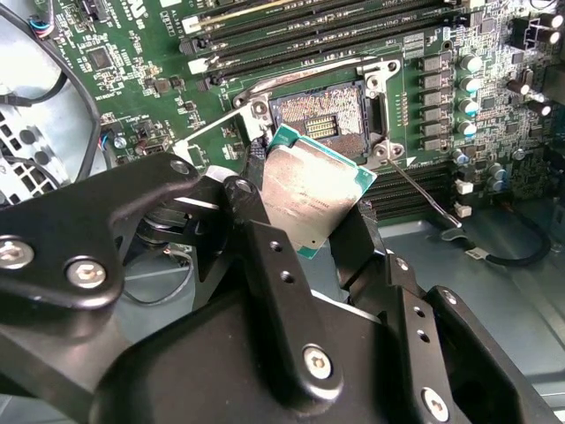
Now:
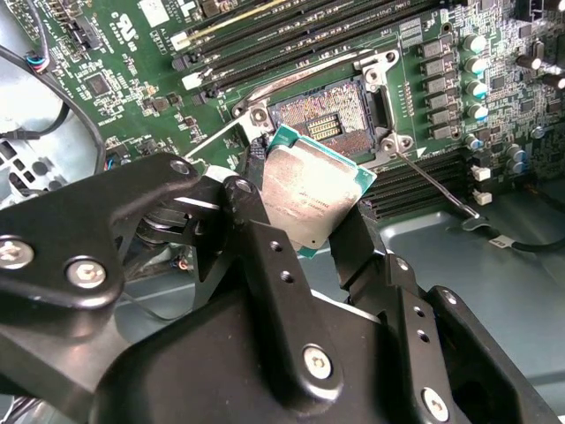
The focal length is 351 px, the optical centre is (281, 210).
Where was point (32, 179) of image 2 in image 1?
[18, 147]
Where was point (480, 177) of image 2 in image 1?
[463, 191]
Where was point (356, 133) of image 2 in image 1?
[351, 136]
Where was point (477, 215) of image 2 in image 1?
[459, 225]
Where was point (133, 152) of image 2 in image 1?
[128, 131]
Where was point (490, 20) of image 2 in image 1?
[487, 44]
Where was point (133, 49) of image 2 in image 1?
[141, 26]
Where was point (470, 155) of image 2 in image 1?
[456, 168]
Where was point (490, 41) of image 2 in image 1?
[485, 64]
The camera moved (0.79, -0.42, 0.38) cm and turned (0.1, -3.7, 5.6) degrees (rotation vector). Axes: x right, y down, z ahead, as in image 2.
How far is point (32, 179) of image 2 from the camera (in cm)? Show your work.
Match in image 1: (18, 147)
Lens distortion: small
With the camera's turn undone = (18, 147) rotated by (-0.1, 3.7, -5.6) degrees = (47, 174)
Disparity in x = 47 − 32 = 15 px
Pixels from centre = 47 − 281 = -234 px
Depth = (focal length × move right − pixels from centre × move ahead) / disparity = (351 × 0.79 − (-234) × 0.38) / 15 = (277.29 − (-88.92)) / 15 = 366.21 / 15 = 24.4 cm
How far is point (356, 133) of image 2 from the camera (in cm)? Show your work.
Match in image 1: (351, 136)
Lens distortion: small
With the camera's turn undone = (351, 136) rotated by (-0.1, 3.7, -5.6) degrees = (367, 128)
Disparity in x = 367 − 356 = 11 px
Pixels from centre = 367 − 281 = 86 px
Depth = (focal length × move right − pixels from centre × move ahead) / disparity = (351 × 0.79 − 86 × 0.38) / 11 = (277.29 − 32.68) / 11 = 244.61 / 11 = 22.2 cm
